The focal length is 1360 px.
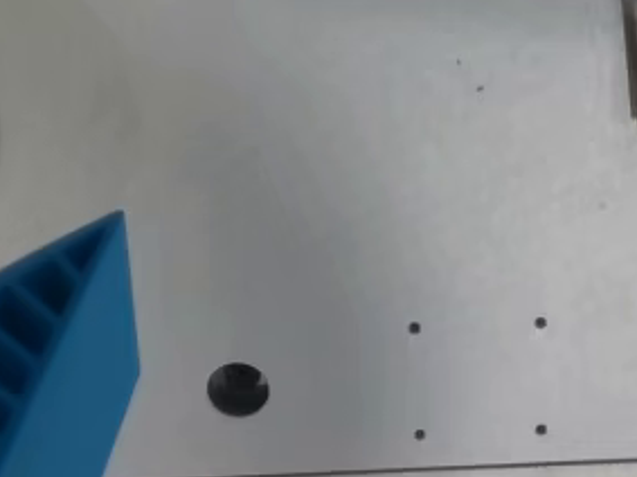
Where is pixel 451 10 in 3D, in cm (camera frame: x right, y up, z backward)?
(3.4, 5.9, -34.6)

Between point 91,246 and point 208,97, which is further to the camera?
point 208,97

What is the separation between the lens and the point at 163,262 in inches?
14.98

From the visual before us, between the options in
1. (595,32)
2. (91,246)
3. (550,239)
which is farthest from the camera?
(550,239)

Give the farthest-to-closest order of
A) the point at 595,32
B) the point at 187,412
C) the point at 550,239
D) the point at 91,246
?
the point at 187,412 > the point at 550,239 > the point at 595,32 > the point at 91,246

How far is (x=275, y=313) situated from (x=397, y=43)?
0.283 ft

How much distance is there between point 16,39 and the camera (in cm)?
35.5

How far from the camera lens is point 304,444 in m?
0.40

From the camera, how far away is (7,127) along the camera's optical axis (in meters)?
0.36

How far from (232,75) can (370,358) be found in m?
0.09

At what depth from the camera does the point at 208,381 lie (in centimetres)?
39.6

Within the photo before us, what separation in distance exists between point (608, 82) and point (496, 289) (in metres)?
0.07

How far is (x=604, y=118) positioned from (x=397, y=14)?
62mm

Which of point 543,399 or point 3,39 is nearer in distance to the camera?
point 3,39

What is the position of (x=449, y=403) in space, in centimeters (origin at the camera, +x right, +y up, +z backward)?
(3.8, -4.8, -39.6)

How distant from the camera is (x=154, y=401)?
40.0 centimetres

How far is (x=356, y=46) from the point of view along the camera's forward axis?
0.35 m

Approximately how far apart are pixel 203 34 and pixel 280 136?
1.32 inches

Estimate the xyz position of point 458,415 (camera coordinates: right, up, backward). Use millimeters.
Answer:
(41, -52, -397)

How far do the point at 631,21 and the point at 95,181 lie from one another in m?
0.15

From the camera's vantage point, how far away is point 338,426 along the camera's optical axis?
401 mm

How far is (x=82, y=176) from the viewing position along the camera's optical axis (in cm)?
37.1
